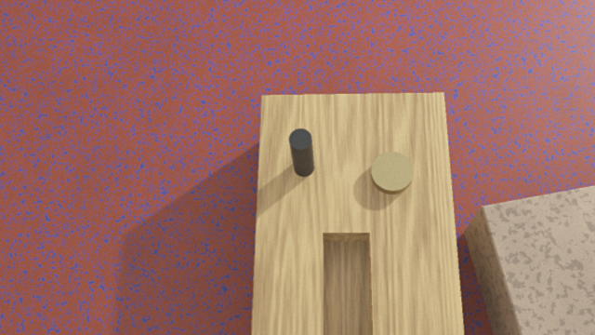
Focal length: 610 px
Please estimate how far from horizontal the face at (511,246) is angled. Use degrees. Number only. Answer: 0
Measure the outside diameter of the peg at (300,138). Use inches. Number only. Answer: 0.4
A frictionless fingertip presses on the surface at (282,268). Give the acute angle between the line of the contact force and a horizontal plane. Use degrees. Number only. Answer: 90
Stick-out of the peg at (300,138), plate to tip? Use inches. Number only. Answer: 1.4
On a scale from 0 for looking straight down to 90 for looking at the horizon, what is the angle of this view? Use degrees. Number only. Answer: 22
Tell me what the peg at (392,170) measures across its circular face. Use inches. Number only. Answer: 0.9
